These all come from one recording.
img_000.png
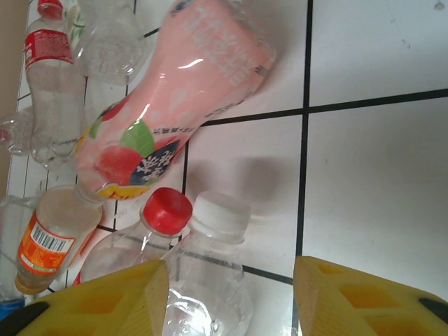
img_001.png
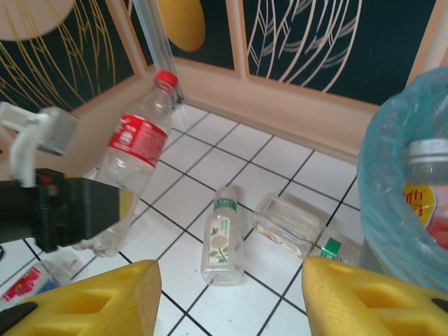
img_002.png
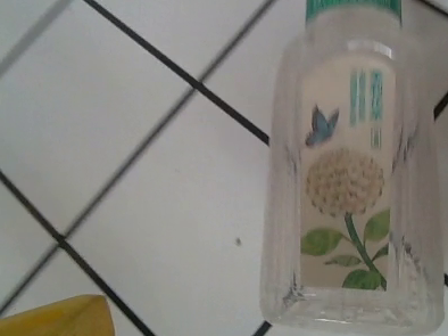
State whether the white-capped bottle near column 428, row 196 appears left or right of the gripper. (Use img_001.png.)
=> right
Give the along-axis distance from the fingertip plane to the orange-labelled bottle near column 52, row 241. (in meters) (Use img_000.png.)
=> 0.131 m
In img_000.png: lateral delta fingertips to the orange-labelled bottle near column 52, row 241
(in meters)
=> left: 0.163 m
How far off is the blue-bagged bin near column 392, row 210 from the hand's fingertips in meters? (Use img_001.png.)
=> 0.109 m
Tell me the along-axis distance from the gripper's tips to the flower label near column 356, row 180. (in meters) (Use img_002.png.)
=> 0.053 m
